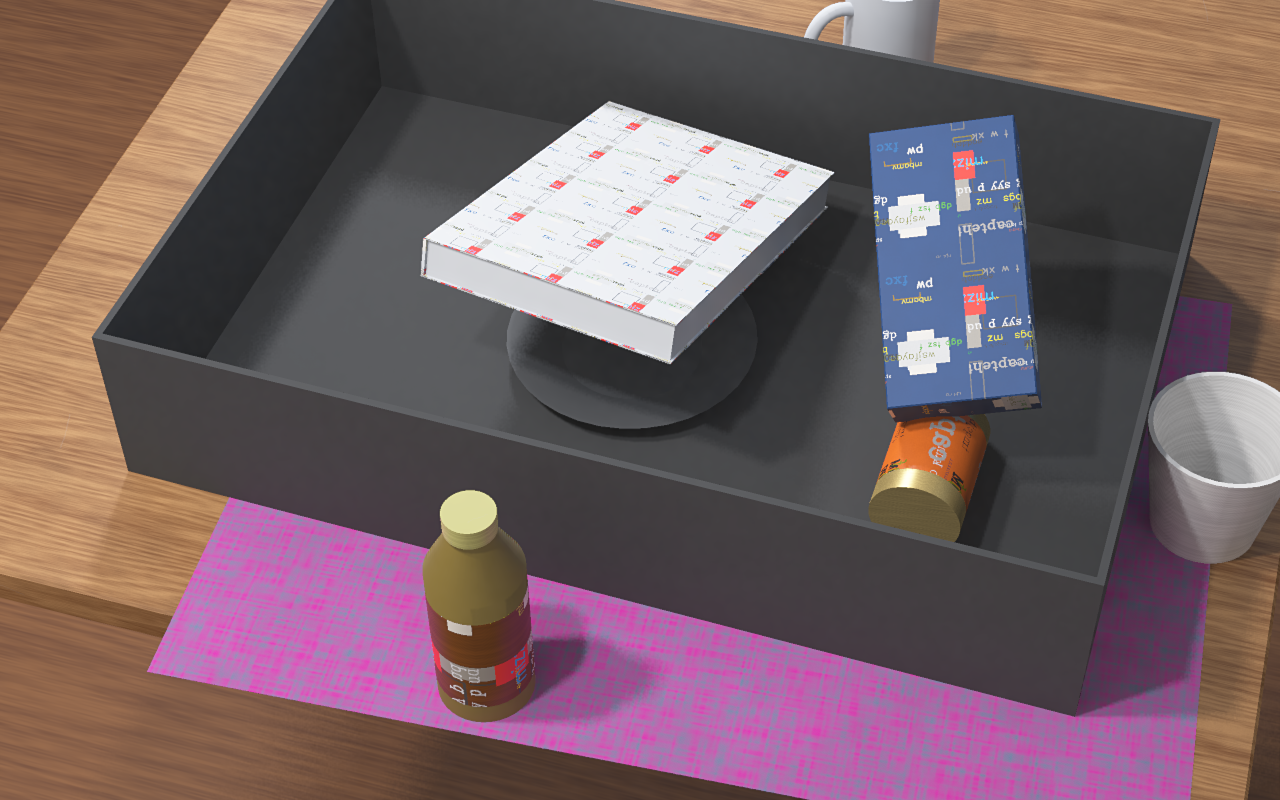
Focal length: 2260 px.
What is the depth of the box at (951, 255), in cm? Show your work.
True size ≈ 18.0 cm
Endpoints: (940, 124), (965, 415)
Apparent size = √((965 - 940)² + (415 - 124)²) = 292 px
Distance from the camera = focal length · true size / apparent size = 2260 · 18.0 / 292 = 139.3 cm
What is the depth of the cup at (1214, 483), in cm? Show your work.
True size ≈ 11.4 cm
Endpoints: (1214, 372), (1214, 563)
Apparent size = 563 - 372 = 191 px
Distance from the camera = focal length · true size / apparent size = 2260 · 11.4 / 191 = 134.9 cm
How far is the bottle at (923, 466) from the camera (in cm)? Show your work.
True size ≈ 5.4 cm
Endpoints: (886, 455), (974, 482)
Apparent size = √((974 - 886)² + (482 - 455)²) = 92 px
Distance from the camera = focal length · true size / apparent size = 2260 · 5.4 / 92 = 132.7 cm
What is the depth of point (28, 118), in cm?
285.1
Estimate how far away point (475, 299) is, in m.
1.513
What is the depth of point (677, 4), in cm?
173.5
